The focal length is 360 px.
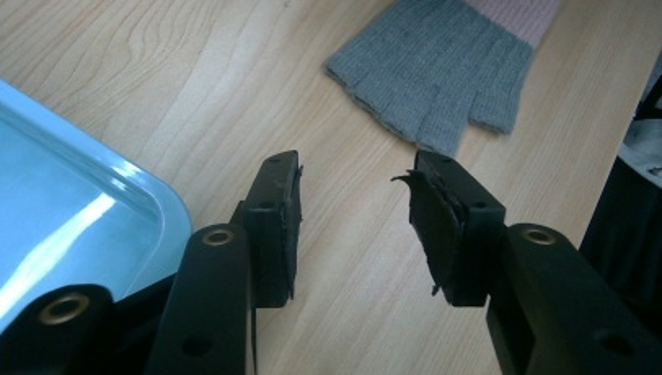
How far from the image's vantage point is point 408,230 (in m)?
0.198

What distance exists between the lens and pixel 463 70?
22.9 cm

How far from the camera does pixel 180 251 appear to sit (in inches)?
3.38

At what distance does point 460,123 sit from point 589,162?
0.097m

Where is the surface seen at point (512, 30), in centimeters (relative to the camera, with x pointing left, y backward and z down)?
(-12.9, -24.8, -11.1)

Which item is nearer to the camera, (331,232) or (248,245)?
(248,245)

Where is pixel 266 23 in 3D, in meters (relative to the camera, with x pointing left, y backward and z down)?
(0.039, -0.212, -0.099)

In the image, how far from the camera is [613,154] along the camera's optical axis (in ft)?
0.784

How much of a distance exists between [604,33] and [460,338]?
0.253 meters

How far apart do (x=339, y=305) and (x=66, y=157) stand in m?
0.150

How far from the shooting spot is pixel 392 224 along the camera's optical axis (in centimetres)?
19.7

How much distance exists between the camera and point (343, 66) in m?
0.211

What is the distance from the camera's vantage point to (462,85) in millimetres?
226

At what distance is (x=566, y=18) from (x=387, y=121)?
177 mm

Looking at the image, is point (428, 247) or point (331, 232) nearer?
point (428, 247)

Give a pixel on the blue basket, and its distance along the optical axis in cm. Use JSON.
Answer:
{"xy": [162, 206], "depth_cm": 9.7}

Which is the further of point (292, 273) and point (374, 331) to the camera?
point (374, 331)

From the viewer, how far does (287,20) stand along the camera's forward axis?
21.6 cm
